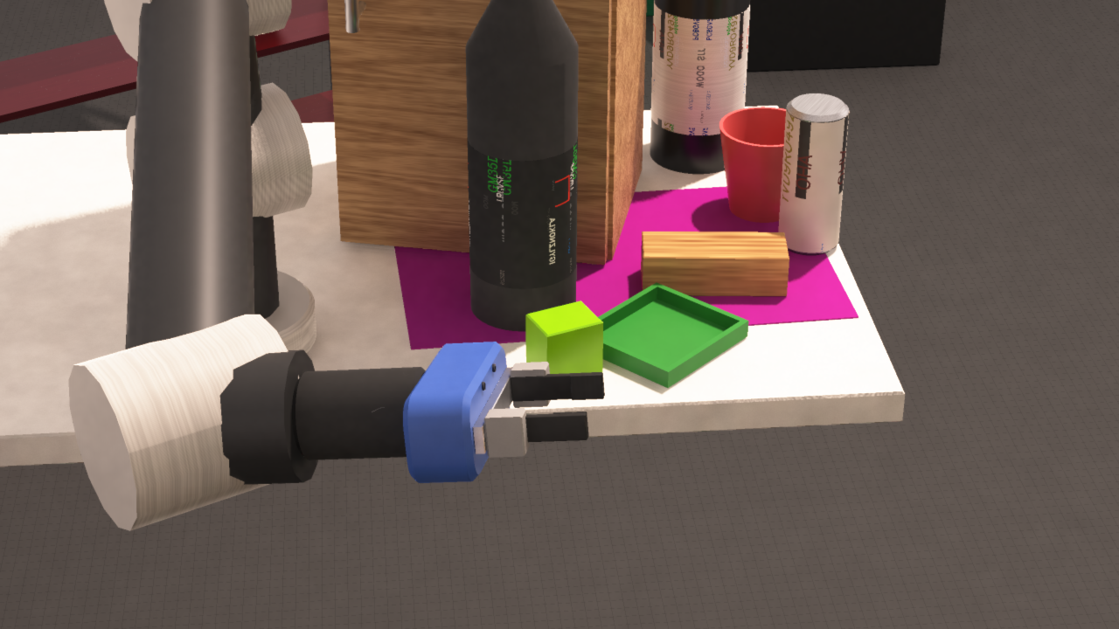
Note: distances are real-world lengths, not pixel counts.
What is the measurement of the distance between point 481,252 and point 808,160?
298 millimetres

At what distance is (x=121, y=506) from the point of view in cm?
123.3

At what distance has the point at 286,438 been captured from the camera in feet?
3.98

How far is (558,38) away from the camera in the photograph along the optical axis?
1.63m

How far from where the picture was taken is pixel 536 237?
1.69m

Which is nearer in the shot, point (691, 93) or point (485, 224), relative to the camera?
point (485, 224)

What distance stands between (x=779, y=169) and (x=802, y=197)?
57mm

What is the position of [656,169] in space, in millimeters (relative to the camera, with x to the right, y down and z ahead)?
(91, -136, 1992)

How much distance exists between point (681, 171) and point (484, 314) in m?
0.33

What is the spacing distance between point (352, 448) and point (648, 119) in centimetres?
92.8

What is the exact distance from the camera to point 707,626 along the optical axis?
94.47 inches

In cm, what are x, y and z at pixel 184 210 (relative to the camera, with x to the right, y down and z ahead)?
(-23.6, -6.6, 133.5)

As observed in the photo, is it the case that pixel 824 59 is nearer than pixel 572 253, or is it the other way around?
pixel 572 253

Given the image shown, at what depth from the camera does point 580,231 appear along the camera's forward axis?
181.1 cm

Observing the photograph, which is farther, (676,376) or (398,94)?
(398,94)

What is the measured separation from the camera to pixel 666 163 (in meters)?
1.99

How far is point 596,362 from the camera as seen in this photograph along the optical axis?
5.471ft
